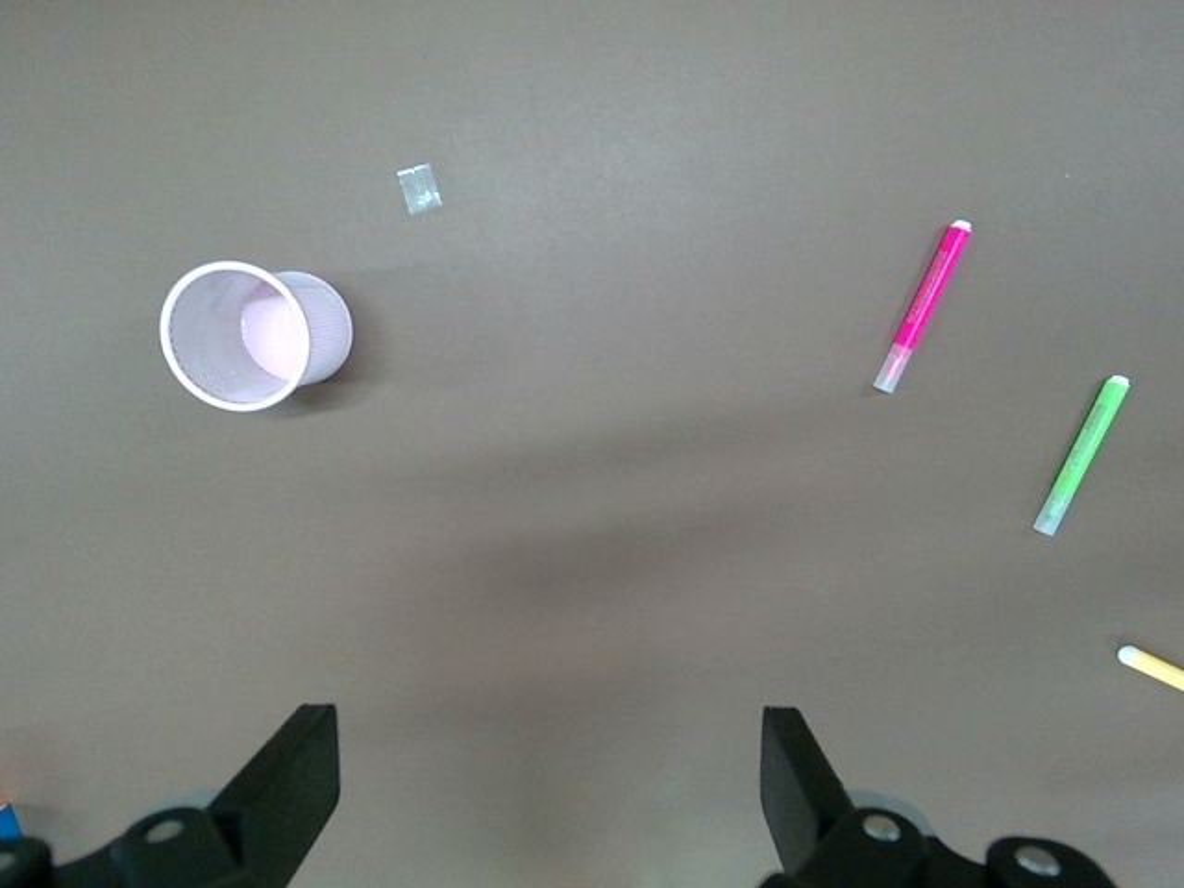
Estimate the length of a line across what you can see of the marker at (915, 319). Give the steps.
Real size ≈ 13.2 cm
Edges: (881, 390), (965, 221)
Apparent size = sqrt((965 - 881)^2 + (390 - 221)^2) = 189 px
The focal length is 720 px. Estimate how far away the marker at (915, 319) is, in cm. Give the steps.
Depth = focal length * real size / apparent size = 720 * 13.2 / 189 = 50.3 cm
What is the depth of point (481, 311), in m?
0.523
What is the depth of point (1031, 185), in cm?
50.9
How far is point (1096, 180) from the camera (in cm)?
50.9
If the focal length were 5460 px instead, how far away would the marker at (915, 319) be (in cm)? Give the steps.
Depth = focal length * real size / apparent size = 5460 * 13.2 / 189 = 381.3 cm
